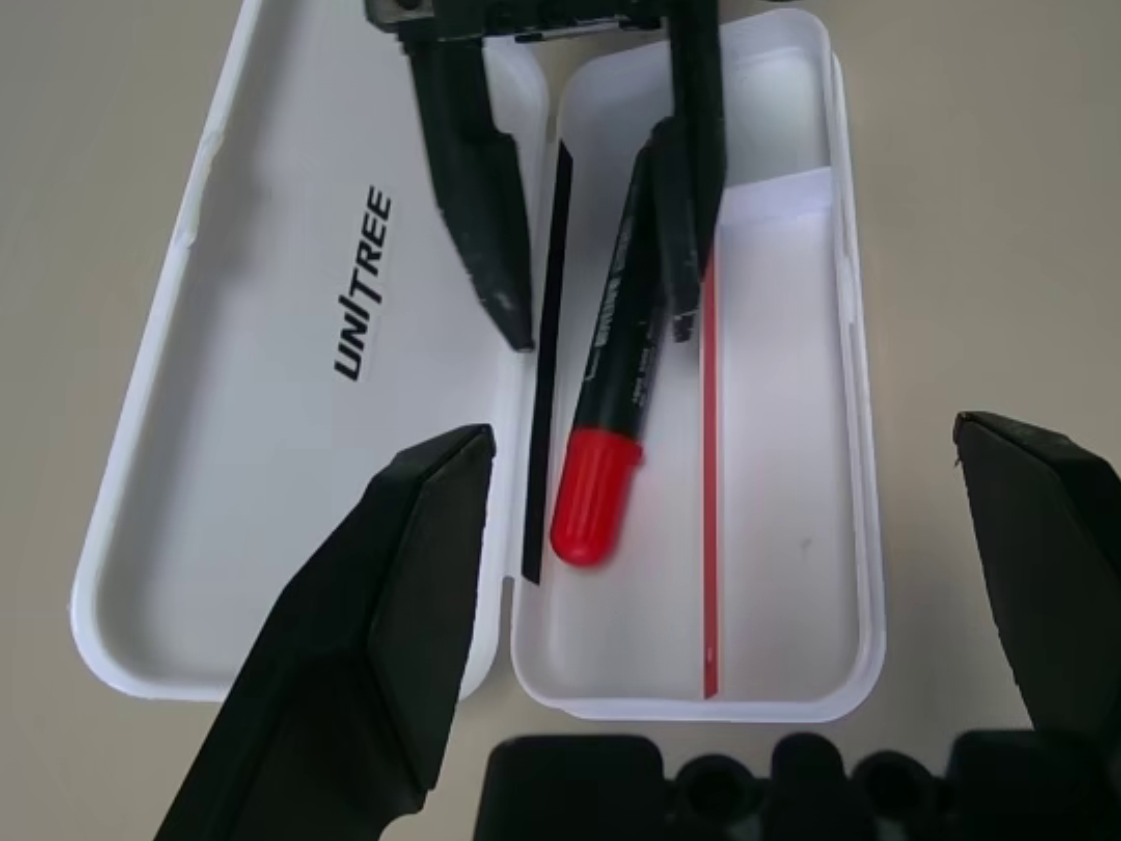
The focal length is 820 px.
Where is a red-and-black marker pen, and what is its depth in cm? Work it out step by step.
Pixel: (607, 451)
Opposite edges: (589, 349), (654, 364)
Size in the image = sqrt((654 - 589)^2 + (364 - 349)^2) = 67 px
Actual size: about 1.8 cm
Depth = focal length * actual size / size in the image = 820 * 1.8 / 67 = 22.0 cm
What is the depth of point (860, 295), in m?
0.22
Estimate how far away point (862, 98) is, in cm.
24.5
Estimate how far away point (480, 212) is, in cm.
18.3
